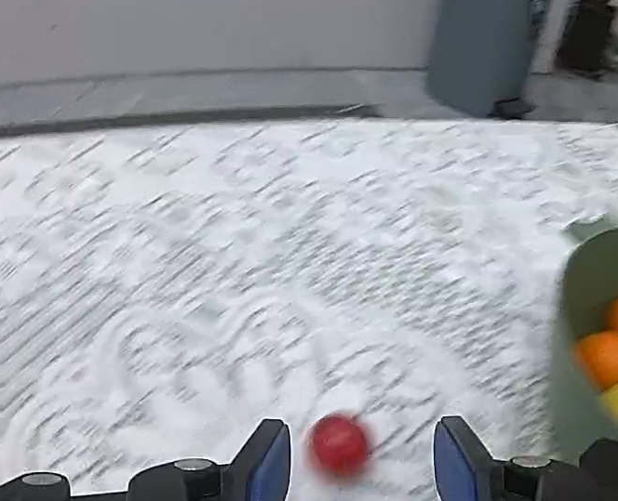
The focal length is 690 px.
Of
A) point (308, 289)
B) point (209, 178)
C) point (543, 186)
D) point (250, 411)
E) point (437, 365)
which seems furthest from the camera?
point (543, 186)

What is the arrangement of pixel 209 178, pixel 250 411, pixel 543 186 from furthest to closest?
1. pixel 543 186
2. pixel 209 178
3. pixel 250 411

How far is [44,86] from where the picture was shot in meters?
1.471

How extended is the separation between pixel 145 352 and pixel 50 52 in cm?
128.8

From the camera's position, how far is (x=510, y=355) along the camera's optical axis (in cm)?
38.3

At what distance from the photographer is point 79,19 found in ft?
4.652

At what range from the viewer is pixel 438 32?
159.2cm

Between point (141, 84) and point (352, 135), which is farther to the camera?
point (141, 84)

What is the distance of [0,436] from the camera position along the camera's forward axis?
0.303 metres

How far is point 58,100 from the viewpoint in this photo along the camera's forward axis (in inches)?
56.21

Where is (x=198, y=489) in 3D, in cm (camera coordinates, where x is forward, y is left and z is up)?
(10.4, 1.8, -3.7)

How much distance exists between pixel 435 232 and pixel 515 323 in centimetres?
9.5

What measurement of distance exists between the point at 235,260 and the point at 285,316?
0.056m

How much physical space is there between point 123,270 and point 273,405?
132 mm

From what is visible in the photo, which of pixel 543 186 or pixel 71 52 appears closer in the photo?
pixel 543 186

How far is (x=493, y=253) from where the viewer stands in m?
0.460

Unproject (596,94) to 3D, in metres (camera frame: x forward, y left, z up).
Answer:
(1.831, -0.811, 0.452)

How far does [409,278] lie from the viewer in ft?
1.412

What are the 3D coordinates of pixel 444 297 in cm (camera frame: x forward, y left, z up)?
(41.8, -8.2, -2.9)

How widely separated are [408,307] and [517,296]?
2.98 inches

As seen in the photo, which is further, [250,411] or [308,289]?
[308,289]

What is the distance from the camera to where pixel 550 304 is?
0.425 m

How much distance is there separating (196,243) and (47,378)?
13.6 cm
